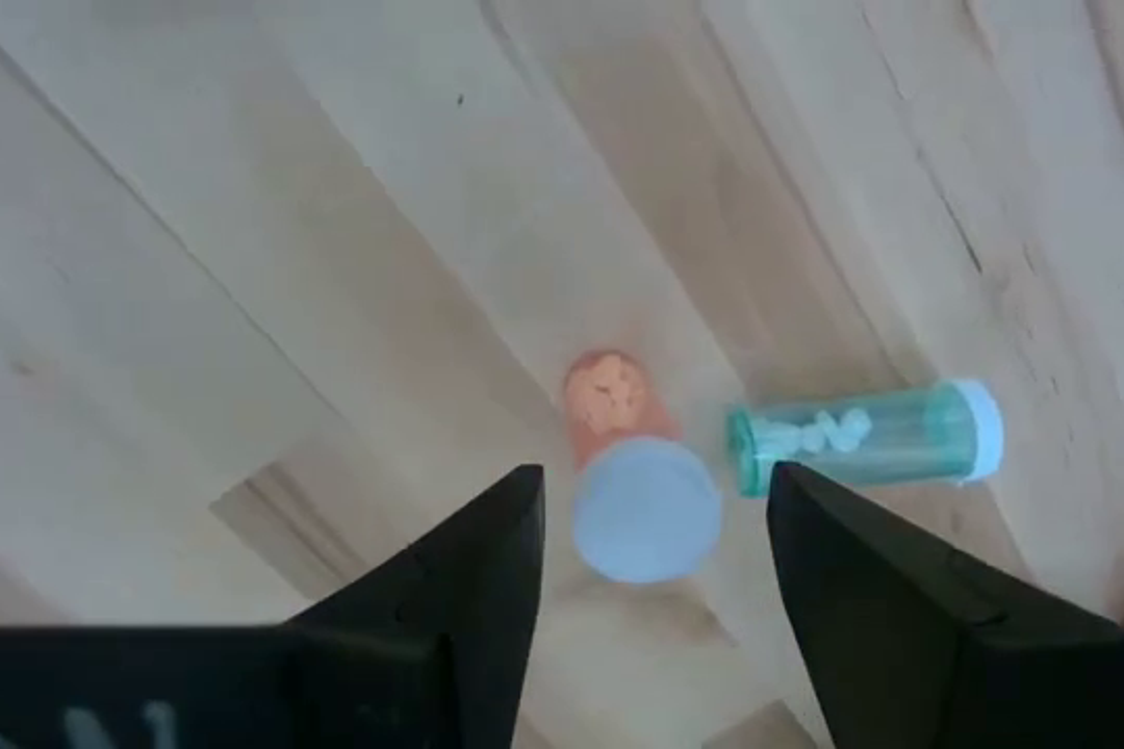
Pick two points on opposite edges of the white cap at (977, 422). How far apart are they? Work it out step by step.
True size ≈ 2.4 cm
Endpoints: (974, 382), (983, 477)
Apparent size = √((983 − 974)² + (477 − 382)²) = 95 px
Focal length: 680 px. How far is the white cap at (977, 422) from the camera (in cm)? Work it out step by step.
Depth = focal length × true size ÷ apparent size = 680 × 2.4 ÷ 95 = 17.2 cm
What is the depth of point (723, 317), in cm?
17.0
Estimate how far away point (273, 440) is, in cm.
16.7
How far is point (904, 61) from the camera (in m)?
0.15
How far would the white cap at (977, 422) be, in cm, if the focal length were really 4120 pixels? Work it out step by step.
Depth = focal length × true size ÷ apparent size = 4120 × 2.4 ÷ 95 = 104.1 cm
